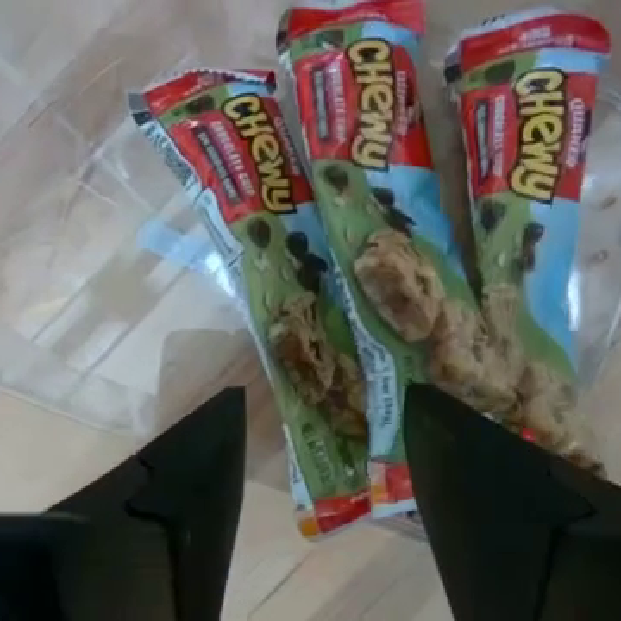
Question: Tell me if the wrapper at (207,114) is further right than the fingers. (Y/N)
Answer: N

Question: Vertically, in the gripper's view, how far is the wrapper at (207,114) from the jaws' center line?
Answer: up by 2.2 inches

Question: How far in the gripper's pointing direction does the wrapper at (207,114) lie beyond the fingertips?
Answer: 2.1 inches

